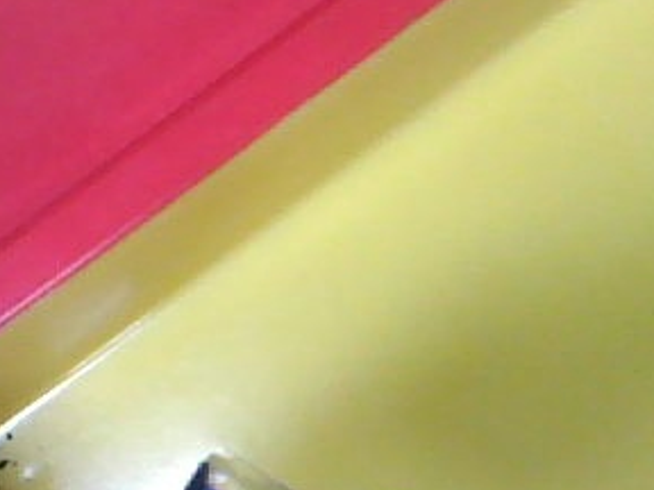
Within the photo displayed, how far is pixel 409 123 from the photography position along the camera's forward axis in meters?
0.261

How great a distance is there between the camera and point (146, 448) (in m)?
0.248

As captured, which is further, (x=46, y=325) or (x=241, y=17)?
(x=241, y=17)

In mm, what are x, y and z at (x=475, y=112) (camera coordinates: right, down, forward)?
(33, -30, 263)

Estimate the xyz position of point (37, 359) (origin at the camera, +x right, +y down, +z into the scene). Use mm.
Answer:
(-63, 25, 238)

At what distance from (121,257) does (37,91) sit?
57 mm

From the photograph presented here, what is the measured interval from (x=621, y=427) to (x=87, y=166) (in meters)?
0.132

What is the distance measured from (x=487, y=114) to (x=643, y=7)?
0.042 metres

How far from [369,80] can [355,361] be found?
6.2 cm

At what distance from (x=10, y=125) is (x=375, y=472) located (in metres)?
0.117

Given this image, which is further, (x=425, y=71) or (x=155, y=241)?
(x=425, y=71)

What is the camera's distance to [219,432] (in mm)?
249

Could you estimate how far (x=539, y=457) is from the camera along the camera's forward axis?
0.818 ft

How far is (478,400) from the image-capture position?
0.251m

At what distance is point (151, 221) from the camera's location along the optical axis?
22.7 cm

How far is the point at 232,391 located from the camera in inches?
9.87

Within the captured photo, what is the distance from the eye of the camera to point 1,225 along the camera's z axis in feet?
0.835

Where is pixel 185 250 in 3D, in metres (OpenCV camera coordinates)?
(-0.031, 0.001, 0.244)

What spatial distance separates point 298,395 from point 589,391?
2.47 inches

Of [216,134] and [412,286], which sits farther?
[412,286]

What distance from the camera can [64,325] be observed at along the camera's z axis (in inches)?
9.26
